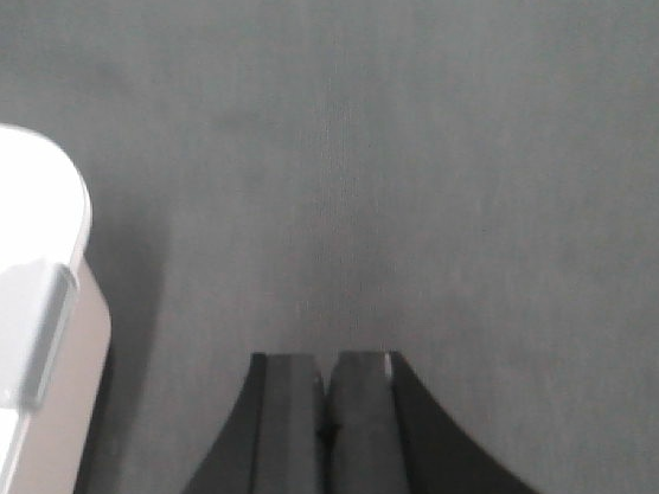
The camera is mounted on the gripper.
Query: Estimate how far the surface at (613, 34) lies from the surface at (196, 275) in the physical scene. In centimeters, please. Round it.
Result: About 48 cm.
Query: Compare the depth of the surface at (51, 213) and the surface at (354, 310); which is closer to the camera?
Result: The surface at (51, 213).
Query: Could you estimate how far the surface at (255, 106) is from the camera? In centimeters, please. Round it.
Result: About 55 cm.
